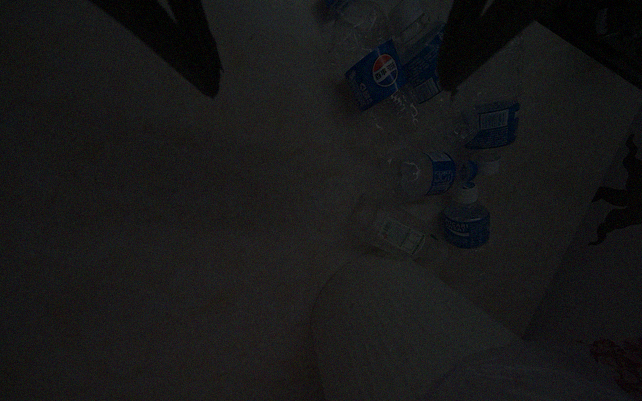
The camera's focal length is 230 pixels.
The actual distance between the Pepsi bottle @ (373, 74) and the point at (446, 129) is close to 11.9 centimeters.
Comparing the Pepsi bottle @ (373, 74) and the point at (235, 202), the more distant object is the point at (235, 202).
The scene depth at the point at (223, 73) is 22.5 centimeters.
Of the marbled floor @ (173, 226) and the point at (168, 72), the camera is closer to the point at (168, 72).
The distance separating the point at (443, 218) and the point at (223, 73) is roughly 35.4 centimeters.
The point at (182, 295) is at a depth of 28.3 centimeters.
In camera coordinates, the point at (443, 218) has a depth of 36.7 centimeters.
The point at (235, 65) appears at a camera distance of 22.7 centimeters.
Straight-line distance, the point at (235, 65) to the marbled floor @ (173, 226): 17.7 centimeters.
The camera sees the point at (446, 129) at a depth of 27.5 centimeters.
